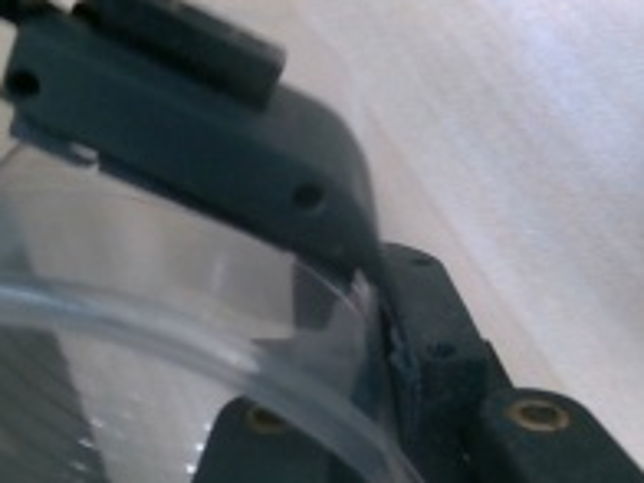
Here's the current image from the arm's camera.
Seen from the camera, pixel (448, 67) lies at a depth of 6.8 inches.
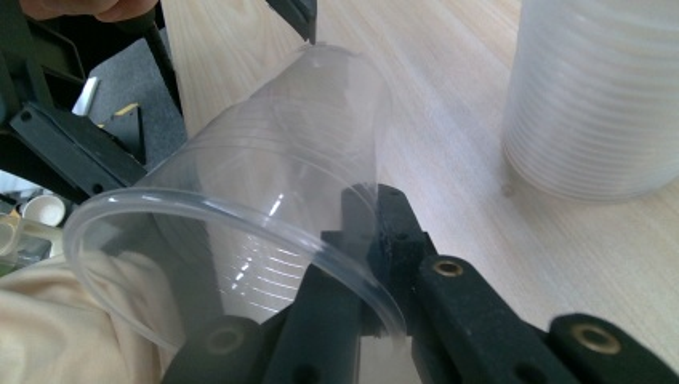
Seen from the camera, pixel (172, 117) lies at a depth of 55.6 inches.
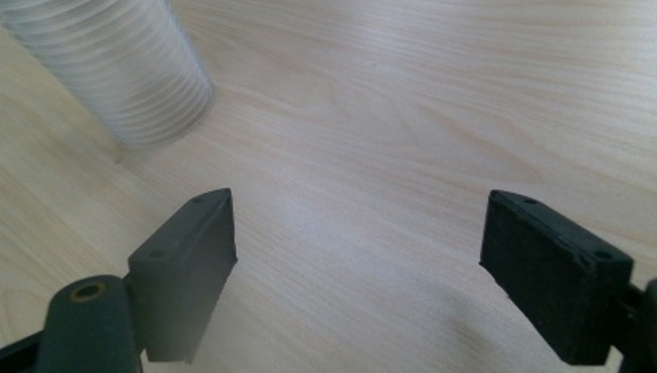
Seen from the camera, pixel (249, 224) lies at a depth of 6.4 inches.
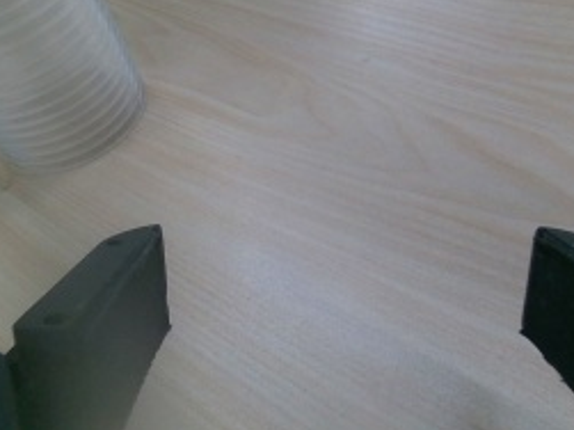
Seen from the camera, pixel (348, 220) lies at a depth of 6.7 inches.
